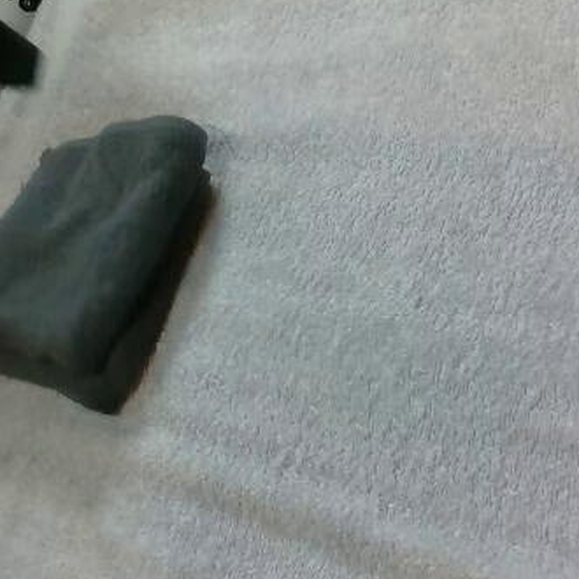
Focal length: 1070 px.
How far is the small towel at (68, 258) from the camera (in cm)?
59.2
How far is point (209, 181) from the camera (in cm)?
59.8
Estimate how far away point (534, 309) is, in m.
0.44
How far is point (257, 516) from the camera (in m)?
0.49
